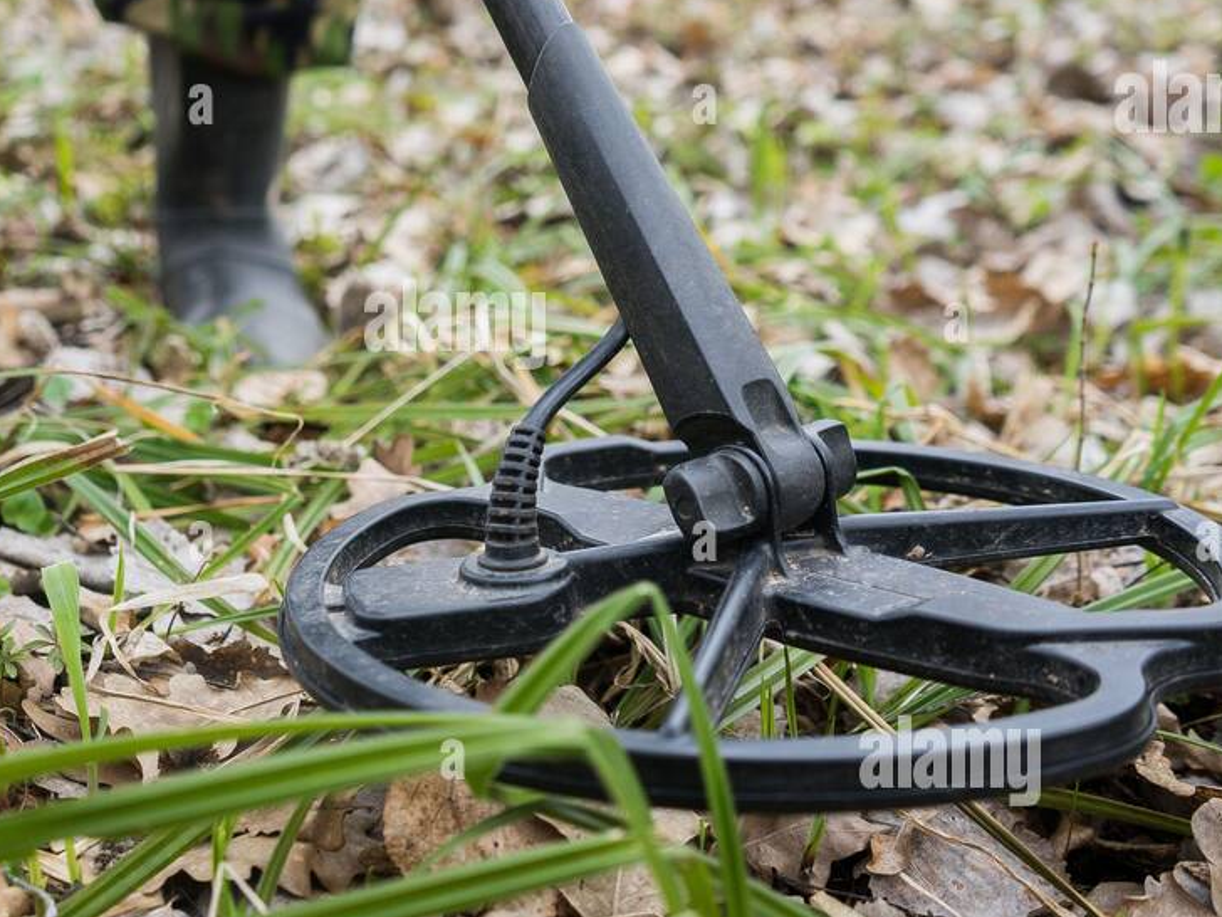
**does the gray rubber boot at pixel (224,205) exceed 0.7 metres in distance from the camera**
yes

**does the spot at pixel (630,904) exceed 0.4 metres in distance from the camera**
yes

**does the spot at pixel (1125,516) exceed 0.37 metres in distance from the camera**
yes

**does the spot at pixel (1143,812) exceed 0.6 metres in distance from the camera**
yes

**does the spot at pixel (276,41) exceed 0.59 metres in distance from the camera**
yes

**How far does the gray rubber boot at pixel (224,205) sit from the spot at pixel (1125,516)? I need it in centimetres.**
71.8

